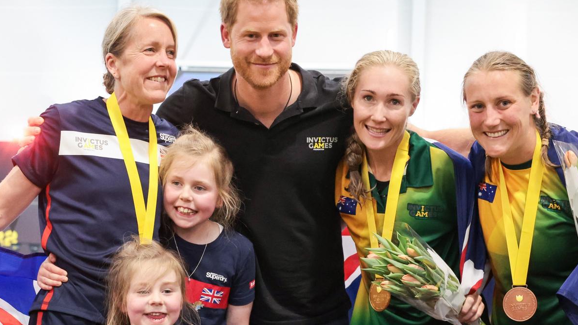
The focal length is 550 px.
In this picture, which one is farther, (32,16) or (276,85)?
(32,16)

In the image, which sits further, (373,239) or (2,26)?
(2,26)

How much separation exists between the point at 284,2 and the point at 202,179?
86cm

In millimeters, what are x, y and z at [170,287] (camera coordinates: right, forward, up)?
(-448, 2104, -473)

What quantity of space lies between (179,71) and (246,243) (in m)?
4.53

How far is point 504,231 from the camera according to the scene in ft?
7.58

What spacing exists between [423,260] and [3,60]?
6054 mm

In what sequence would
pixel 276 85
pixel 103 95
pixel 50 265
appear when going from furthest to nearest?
pixel 103 95 > pixel 276 85 > pixel 50 265

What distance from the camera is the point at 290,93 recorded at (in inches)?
101

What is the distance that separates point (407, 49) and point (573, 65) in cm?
197

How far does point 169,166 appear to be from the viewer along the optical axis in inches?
91.4

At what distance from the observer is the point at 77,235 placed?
2066 millimetres

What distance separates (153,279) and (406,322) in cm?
109

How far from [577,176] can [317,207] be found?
1070 millimetres

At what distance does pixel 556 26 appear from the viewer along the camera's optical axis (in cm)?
671

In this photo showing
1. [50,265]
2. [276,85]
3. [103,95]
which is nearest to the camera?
[50,265]

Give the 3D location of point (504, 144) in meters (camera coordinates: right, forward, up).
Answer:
(0.87, 2.26, 0.07)

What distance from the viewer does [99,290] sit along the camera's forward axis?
6.75ft

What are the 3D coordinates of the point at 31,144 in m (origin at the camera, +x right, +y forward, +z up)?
(-0.97, 2.08, 0.07)

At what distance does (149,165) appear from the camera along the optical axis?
88.3 inches

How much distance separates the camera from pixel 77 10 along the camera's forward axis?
662 cm

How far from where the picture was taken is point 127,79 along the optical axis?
222 cm

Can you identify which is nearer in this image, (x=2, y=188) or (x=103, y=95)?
(x=2, y=188)
